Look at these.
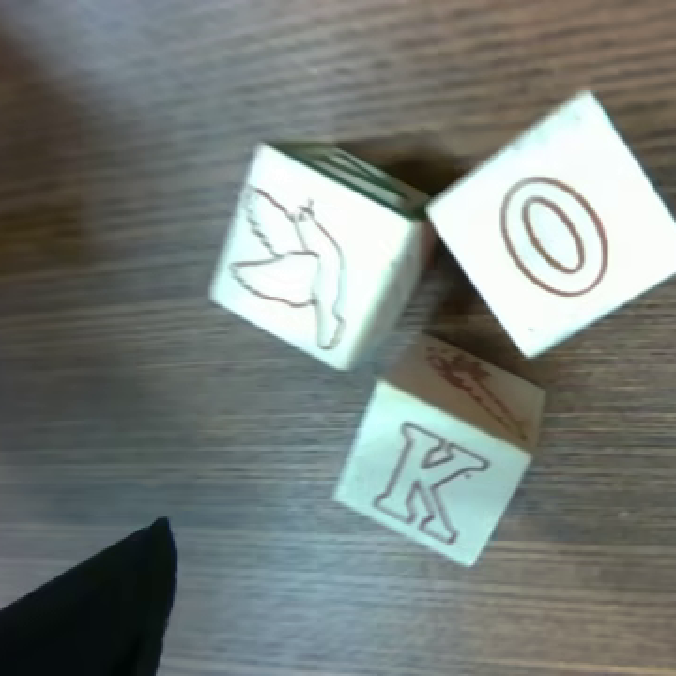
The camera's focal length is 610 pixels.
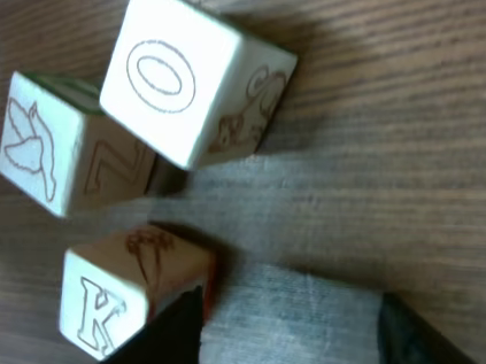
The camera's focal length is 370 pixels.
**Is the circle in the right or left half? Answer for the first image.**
Right

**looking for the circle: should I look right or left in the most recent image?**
Left

